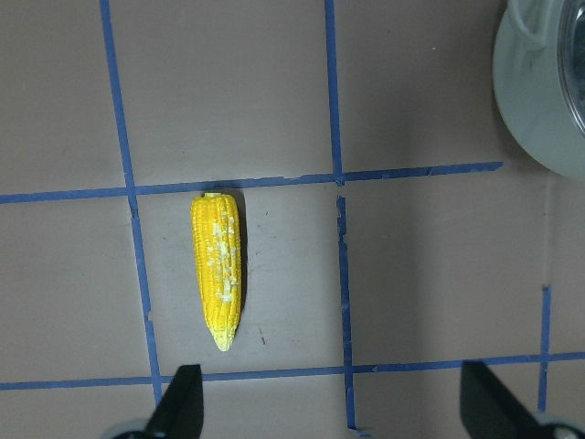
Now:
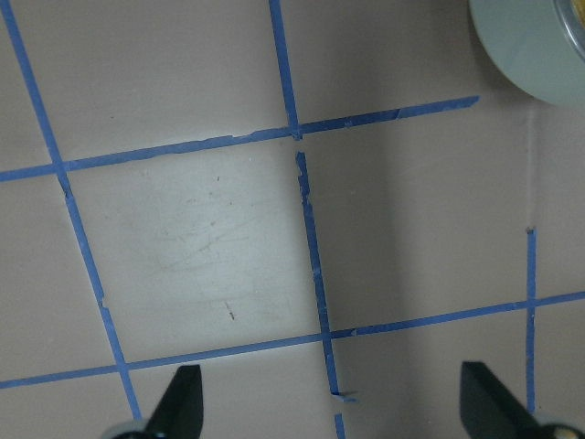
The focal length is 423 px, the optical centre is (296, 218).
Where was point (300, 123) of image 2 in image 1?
[343, 171]
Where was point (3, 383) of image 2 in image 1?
[45, 383]
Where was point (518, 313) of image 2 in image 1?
[532, 366]
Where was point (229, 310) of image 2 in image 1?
[262, 335]
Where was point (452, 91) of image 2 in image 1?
[480, 156]
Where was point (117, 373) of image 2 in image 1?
[151, 385]
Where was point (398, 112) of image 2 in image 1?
[431, 169]
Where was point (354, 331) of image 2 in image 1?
[375, 368]
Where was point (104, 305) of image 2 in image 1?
[149, 319]
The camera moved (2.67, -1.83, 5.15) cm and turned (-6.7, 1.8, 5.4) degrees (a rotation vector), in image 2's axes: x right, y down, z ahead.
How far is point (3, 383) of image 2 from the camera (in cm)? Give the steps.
Match in image 1: (45, 383)
Lens distortion: small
Corrected for the turn = (45, 383) rotated by (6.7, -1.8, -5.4) degrees = (52, 353)
Shift in x = 52 - 3 = 49 px
Pixels from centre = 52 - 296 = -244 px
Depth = (focal length * move right - pixels from centre * move ahead) / shift = (423 * 2.67 - (-244) * 5.15) / 49 = (1129.41 - (-1256.6)) / 49 = 2386.01 / 49 = 48.7 cm
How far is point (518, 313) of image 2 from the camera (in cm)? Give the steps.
Match in image 1: (532, 366)
Lens distortion: small
Corrected for the turn = (532, 366) rotated by (6.7, -1.8, -5.4) degrees = (518, 290)
Shift in y = 290 - 313 = -23 px
Pixels from centre = 290 - 218 = 72 px
Depth = (focal length * move down - pixels from centre * move ahead) / shift = (423 * (-1.83) - 72 * 5.15) / (-23) = (-774.09 - 370.8) / (-23) = -1144.89 / (-23) = 49.8 cm
